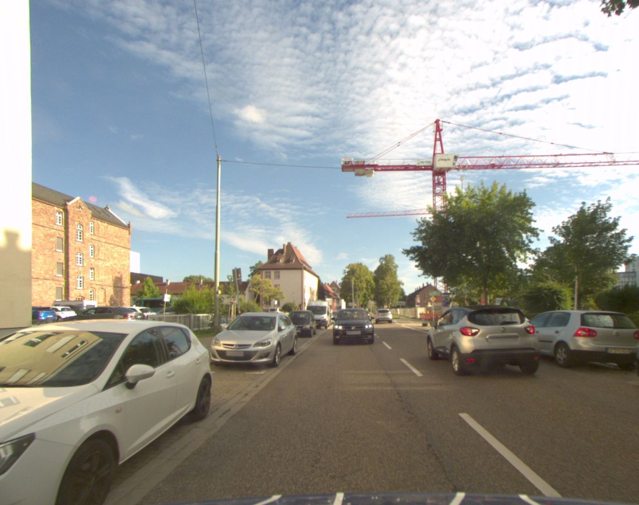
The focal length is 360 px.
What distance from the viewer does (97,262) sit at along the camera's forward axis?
6430cm

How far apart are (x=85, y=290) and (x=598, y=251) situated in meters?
67.7

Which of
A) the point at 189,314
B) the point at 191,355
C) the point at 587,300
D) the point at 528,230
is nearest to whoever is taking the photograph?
the point at 191,355

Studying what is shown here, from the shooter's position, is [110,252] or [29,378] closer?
[29,378]

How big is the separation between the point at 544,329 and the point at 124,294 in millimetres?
75768

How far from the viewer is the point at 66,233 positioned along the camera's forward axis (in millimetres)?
58843

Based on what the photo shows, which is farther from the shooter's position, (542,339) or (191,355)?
(542,339)

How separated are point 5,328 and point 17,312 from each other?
0.61 metres

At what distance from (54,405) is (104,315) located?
20926 millimetres

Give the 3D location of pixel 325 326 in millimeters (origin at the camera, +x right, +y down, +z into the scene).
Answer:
(582, 6337, 29868)

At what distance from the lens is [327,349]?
1458 centimetres

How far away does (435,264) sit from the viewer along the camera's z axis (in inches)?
1026

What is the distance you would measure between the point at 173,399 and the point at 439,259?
24.4 m

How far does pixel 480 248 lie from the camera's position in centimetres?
2554

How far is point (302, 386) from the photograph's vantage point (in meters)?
7.48

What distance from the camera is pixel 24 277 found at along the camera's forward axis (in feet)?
40.4

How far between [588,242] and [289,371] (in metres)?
13.7

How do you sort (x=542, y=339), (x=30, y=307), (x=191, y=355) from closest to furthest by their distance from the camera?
1. (x=191, y=355)
2. (x=542, y=339)
3. (x=30, y=307)

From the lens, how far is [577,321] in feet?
26.8

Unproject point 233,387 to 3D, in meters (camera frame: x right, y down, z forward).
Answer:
(-1.87, 2.96, 7.54)

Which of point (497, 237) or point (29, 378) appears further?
point (497, 237)

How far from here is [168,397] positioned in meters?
3.86

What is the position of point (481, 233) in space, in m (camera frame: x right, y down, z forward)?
(11.16, -1.25, 24.31)
